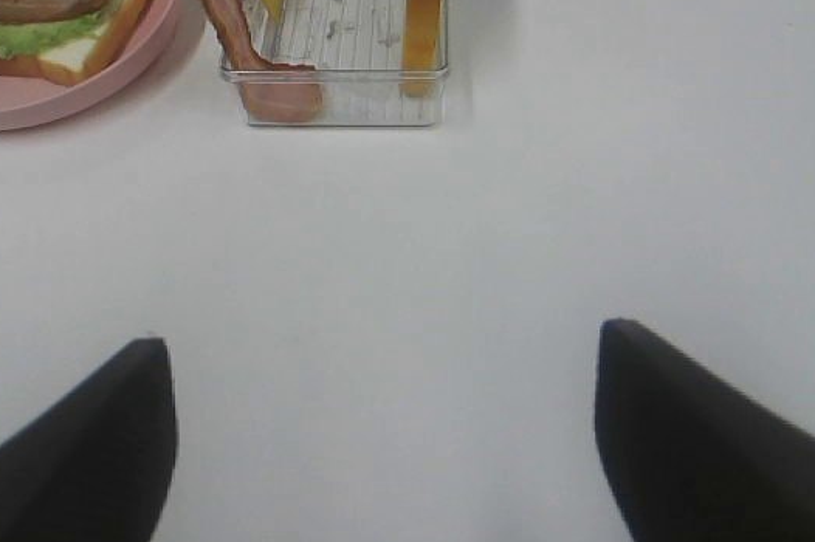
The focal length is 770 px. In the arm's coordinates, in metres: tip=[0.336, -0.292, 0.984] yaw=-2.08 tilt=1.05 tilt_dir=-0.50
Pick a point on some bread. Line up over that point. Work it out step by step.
Bread: pixel (82, 58)
Spot straight below the gripper: below the image
Gap right in the image ≈ -0.176 m
Gap up in the image ≈ 0.317 m
Image right, in the arm's axes = (cos(yaw), sin(yaw)) = (cos(-2.08), sin(-2.08)) = (-0.487, -0.873)
Image up, in the arm's axes = (-sin(yaw), cos(yaw)) = (0.873, -0.487)
Move = gap right × image right + gap up × image up = -0.176 × (-0.487, -0.873) + 0.317 × (0.873, -0.487) = (0.362, -0.001) m
Goal = tip + move = (0.336, -0.292) + (0.362, -0.001) = (0.698, -0.293) m
Distance to move = √(0.362² + (-0.001)²) = 0.362 m
Lined up to begin with (within 0.02 m)? 0.362 ≥ 0.02, so no
